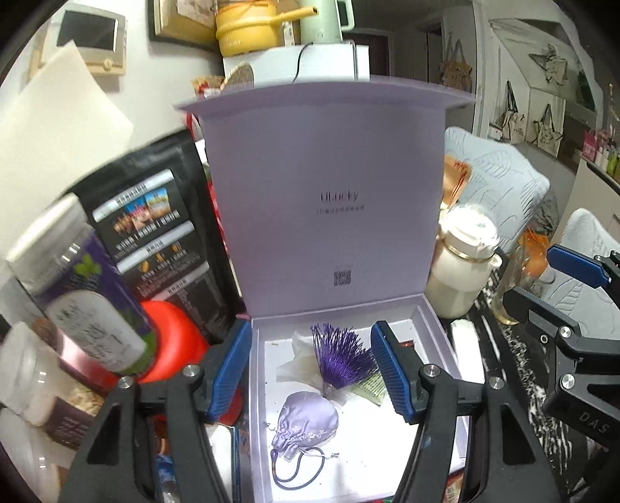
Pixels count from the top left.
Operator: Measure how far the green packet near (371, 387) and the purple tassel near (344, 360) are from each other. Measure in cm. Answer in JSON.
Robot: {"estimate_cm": 4.9}
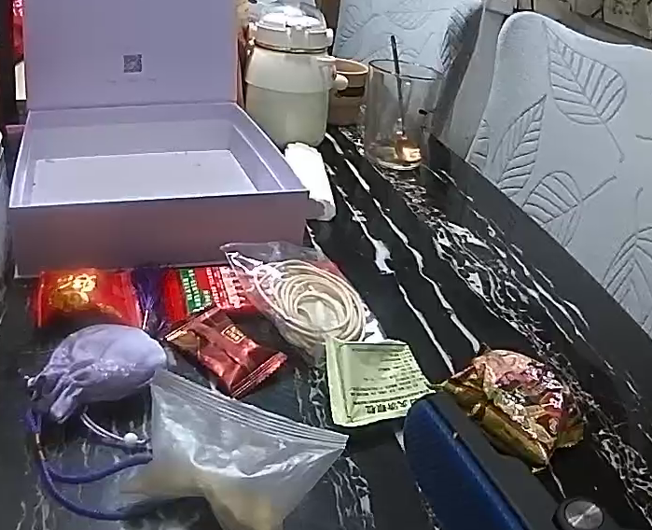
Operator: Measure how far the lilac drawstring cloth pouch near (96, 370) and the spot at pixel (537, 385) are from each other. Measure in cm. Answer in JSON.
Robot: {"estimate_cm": 24.2}
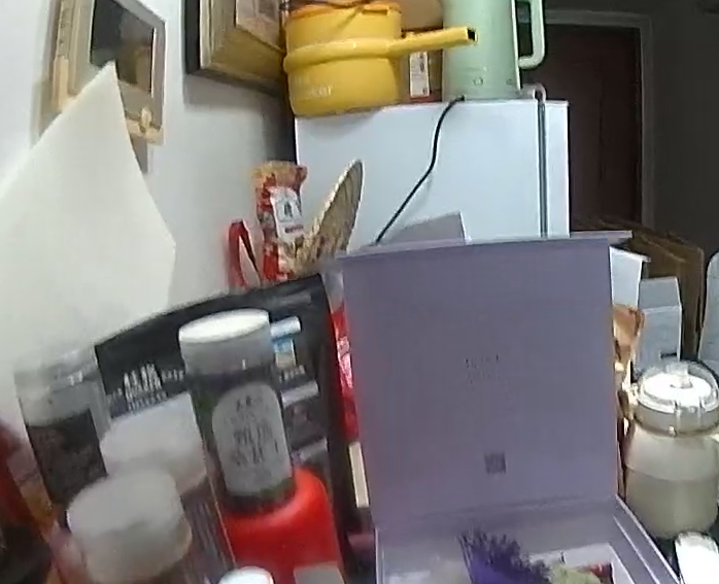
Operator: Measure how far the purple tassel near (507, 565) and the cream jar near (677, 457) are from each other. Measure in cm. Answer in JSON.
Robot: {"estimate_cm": 17.7}
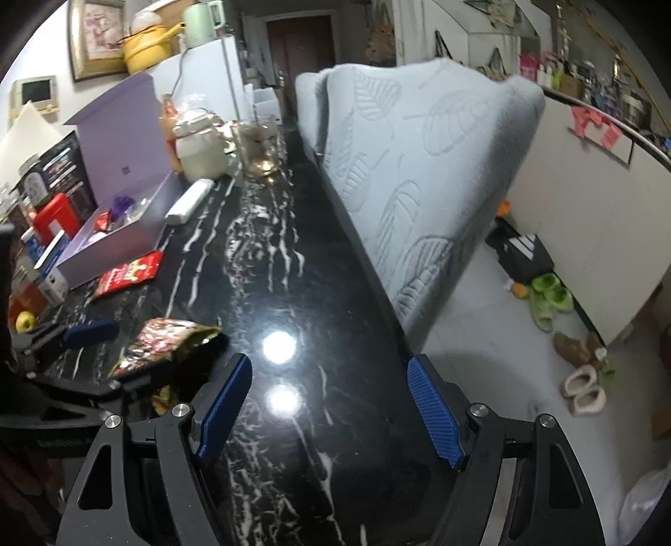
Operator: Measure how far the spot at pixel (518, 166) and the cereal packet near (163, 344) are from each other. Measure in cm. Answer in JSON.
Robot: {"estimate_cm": 29.0}
